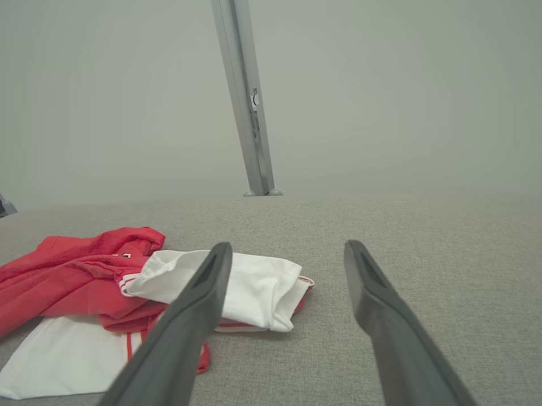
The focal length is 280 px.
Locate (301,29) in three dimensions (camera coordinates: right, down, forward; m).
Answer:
(0.064, -0.358, 0.595)

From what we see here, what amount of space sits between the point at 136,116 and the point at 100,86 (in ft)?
0.353

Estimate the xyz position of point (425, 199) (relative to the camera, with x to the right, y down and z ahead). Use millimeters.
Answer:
(231, -5, 404)

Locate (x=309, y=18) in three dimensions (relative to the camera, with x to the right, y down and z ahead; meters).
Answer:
(0.078, -0.372, 0.583)

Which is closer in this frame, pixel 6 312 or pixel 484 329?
pixel 484 329

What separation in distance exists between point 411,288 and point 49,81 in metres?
0.959

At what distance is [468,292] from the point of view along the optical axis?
23.9 centimetres

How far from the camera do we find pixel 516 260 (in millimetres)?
267

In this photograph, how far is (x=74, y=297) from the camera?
9.97 inches

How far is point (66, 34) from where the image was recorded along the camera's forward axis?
2.282 ft

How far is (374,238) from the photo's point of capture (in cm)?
32.5

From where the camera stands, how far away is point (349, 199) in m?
0.432

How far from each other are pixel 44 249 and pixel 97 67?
537mm

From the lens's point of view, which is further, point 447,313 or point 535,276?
point 535,276

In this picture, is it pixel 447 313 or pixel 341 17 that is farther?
pixel 341 17

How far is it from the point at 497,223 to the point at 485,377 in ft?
0.752

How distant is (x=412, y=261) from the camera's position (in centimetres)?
28.3

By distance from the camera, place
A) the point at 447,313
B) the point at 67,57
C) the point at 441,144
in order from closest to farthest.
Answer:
1. the point at 447,313
2. the point at 441,144
3. the point at 67,57

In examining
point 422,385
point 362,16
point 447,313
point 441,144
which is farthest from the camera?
point 441,144

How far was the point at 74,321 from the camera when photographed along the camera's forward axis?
10.33 inches

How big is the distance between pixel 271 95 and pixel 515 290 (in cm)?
59.1

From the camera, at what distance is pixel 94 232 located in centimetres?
43.1

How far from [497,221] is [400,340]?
1.215 feet
